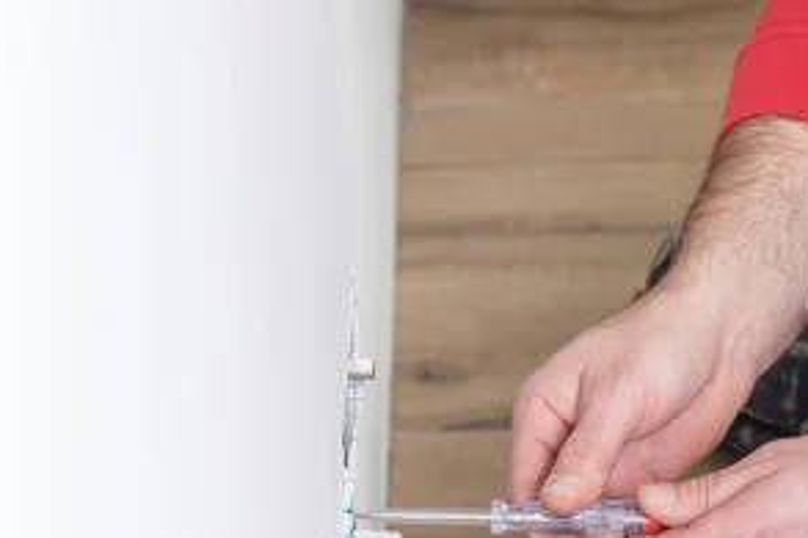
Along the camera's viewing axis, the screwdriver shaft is 1.3 m out.
